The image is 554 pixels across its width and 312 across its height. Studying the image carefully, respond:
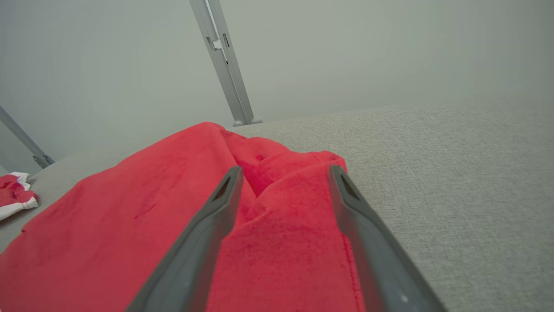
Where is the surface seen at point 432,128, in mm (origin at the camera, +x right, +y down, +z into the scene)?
(206, -36, 280)

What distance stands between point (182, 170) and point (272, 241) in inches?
6.51

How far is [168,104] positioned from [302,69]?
471 mm

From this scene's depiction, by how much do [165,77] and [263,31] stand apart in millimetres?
349

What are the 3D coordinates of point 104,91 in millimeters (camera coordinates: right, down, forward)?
(-604, -225, 729)

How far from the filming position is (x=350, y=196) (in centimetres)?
8.7

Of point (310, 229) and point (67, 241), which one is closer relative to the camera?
point (310, 229)

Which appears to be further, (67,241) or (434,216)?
(67,241)

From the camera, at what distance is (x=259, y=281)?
0.153m

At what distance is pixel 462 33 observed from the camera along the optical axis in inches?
20.10

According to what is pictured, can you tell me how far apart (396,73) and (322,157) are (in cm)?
52.4

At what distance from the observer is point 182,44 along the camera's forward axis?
612 mm

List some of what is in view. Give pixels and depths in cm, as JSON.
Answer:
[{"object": "red cloth", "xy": [281, 208], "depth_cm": 16.7}]

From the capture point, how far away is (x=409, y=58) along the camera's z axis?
56.2 cm

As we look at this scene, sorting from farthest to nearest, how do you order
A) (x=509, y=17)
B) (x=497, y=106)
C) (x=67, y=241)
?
(x=509, y=17), (x=497, y=106), (x=67, y=241)

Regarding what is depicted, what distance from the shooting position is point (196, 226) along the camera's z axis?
0.239ft

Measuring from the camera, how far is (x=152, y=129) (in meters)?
0.806

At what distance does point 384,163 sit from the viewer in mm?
243
